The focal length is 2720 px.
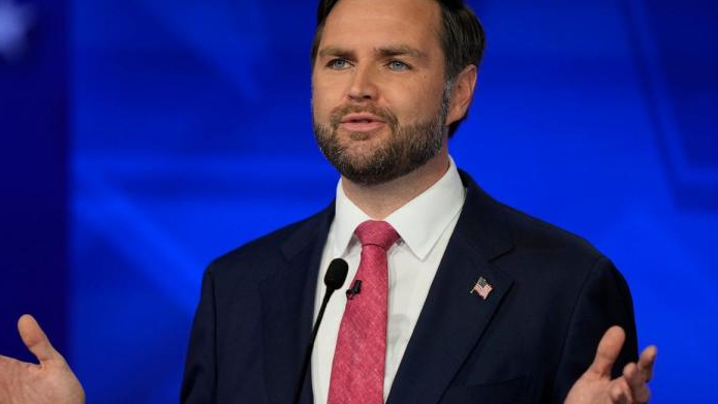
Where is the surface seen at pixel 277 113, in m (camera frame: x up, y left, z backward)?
(0.24, 0.22, -7.35)

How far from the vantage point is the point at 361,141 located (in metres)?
4.74

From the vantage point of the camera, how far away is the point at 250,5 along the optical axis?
7.41m

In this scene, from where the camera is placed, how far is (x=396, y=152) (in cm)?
477

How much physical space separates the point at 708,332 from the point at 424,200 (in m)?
2.35

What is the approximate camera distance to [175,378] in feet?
24.0

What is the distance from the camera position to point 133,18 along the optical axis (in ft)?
24.6

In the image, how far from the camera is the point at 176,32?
24.5 feet

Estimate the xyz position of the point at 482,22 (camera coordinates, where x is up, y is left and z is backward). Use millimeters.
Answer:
(478, -330, -7240)

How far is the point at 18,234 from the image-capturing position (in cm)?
743

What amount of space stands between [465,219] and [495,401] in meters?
0.53

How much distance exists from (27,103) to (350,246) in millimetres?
2767

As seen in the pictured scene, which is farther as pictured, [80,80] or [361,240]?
[80,80]

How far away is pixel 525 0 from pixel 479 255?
2683mm

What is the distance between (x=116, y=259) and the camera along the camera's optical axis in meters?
7.38

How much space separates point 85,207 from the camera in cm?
738

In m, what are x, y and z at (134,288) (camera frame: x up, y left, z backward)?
(-0.24, 0.61, -7.37)

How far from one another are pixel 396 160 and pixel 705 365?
2461mm

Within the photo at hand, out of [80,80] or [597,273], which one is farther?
[80,80]

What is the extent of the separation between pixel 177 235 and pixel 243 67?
0.49 metres
